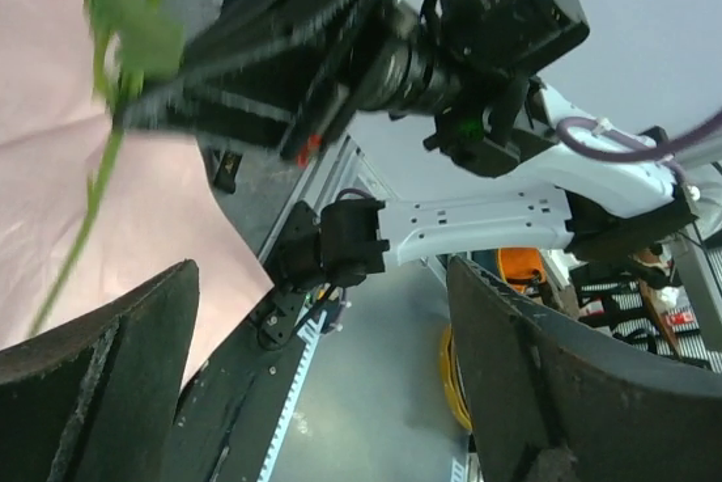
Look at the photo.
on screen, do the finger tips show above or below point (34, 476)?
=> The finger tips appear above point (34, 476) in the photo.
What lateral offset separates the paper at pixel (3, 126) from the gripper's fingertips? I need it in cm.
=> Roughly 27.1 centimeters left for the paper at pixel (3, 126).
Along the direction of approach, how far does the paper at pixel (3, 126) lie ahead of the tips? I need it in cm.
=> 24.0 centimeters along the approach axis.
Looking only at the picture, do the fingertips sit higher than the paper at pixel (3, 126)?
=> No.
